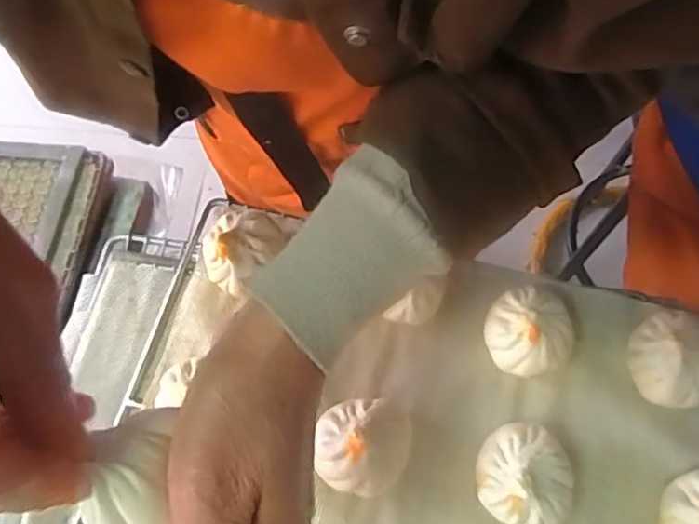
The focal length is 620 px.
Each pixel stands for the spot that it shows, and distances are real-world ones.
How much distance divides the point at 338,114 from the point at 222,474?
0.260 meters

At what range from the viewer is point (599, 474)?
36.2cm

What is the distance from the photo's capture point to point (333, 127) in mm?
423

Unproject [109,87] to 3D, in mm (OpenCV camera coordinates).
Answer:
(-129, -96, 339)

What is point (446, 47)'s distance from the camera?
20.4 centimetres

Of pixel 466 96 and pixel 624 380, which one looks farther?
pixel 624 380

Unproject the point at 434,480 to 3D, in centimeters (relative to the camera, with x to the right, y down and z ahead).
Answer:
(5.2, 12.8, 37.9)

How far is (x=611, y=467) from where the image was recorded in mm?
362

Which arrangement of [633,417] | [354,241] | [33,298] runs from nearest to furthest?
[33,298]
[354,241]
[633,417]

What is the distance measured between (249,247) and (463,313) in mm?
145

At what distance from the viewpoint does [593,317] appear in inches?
15.83

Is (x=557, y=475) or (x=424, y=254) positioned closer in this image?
(x=424, y=254)

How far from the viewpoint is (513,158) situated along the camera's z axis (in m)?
0.235

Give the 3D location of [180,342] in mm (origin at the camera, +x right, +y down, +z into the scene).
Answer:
(-109, 50, 422)

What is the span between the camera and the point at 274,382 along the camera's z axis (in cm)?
22.2

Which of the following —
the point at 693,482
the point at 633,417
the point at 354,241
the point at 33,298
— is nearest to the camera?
the point at 33,298

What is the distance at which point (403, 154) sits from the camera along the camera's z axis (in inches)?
9.40

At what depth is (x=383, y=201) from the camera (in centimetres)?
23.7

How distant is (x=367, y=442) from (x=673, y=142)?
1.201 feet

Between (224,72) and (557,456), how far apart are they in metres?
0.270

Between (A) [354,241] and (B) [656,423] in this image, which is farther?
(B) [656,423]

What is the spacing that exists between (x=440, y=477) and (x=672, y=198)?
31.2 cm

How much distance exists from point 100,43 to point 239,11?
8.6cm
